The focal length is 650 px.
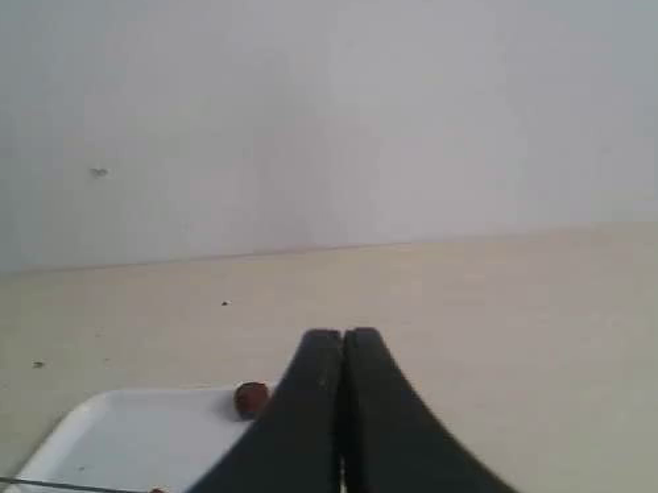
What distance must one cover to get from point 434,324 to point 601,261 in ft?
0.61

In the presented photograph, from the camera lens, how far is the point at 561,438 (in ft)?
1.38

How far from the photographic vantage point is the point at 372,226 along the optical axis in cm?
72.4

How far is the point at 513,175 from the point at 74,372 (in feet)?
1.50

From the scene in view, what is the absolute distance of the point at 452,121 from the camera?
65.3 cm

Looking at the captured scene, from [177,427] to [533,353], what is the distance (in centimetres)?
26.8

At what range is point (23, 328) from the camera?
2.169ft

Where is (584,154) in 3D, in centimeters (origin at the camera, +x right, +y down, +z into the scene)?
(25.6, -9.2, 64.7)

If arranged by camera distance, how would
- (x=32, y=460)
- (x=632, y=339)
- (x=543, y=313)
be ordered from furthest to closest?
1. (x=543, y=313)
2. (x=632, y=339)
3. (x=32, y=460)

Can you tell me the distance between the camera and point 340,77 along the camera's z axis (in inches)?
25.68

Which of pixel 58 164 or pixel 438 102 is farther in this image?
pixel 58 164

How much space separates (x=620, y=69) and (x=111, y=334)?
0.54 metres

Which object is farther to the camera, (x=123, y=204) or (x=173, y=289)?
(x=123, y=204)

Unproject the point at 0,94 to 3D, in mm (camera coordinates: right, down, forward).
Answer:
(-369, -172, 730)

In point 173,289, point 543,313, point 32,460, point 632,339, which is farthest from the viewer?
point 173,289

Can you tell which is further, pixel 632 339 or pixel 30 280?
pixel 30 280

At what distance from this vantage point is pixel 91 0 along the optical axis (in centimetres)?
66.3

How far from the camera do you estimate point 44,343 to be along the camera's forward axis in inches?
24.74

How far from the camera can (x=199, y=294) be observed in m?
0.67

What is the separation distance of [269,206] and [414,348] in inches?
10.97

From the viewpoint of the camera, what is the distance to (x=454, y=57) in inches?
24.53

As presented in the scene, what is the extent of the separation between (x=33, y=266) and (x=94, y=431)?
1.332ft

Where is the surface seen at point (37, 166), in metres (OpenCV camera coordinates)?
(-0.341, -0.094, 0.765)
